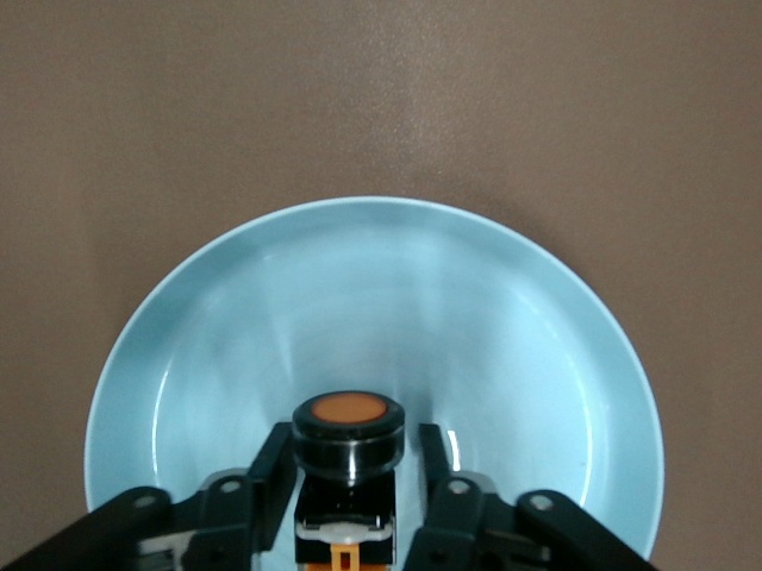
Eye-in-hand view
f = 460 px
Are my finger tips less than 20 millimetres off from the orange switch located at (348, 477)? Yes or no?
no
